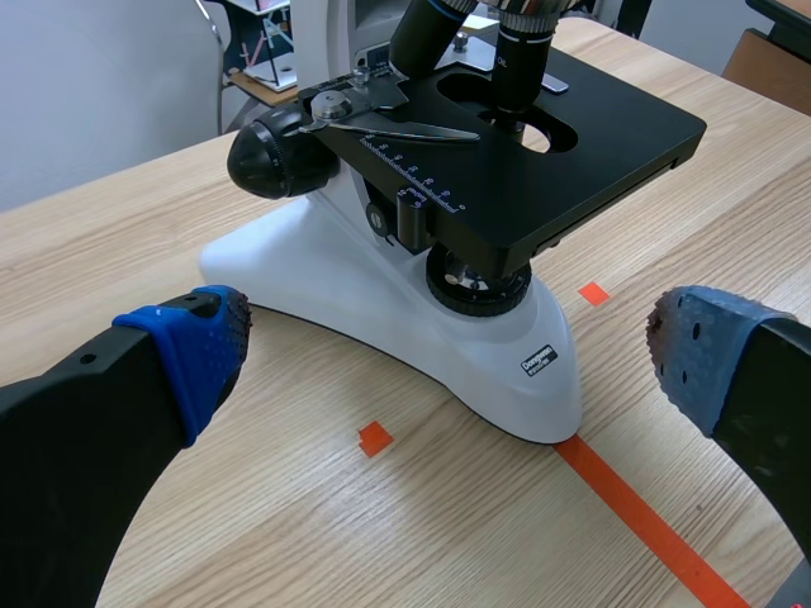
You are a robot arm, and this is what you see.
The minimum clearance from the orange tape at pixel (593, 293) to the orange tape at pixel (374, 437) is 7.7 inches.
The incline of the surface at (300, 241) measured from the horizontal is 17°.
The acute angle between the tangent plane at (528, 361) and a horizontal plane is 18°.
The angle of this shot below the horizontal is 51°.
